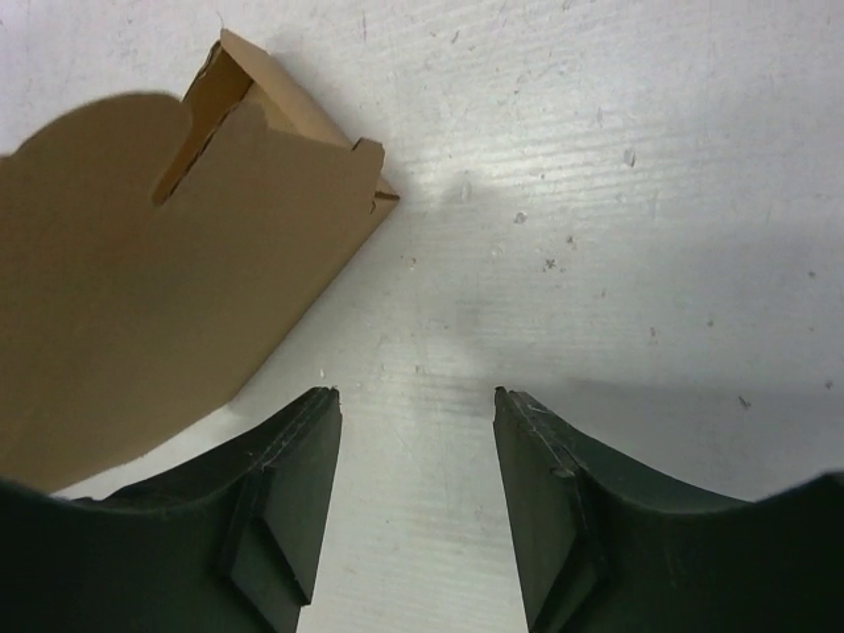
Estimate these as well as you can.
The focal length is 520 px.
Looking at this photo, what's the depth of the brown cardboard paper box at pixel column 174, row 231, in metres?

The photo places the brown cardboard paper box at a depth of 0.11 meters.

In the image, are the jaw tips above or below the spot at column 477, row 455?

In the image, the jaw tips are above the spot at column 477, row 455.

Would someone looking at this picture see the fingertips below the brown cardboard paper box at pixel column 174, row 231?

Yes.

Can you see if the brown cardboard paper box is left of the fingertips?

Yes

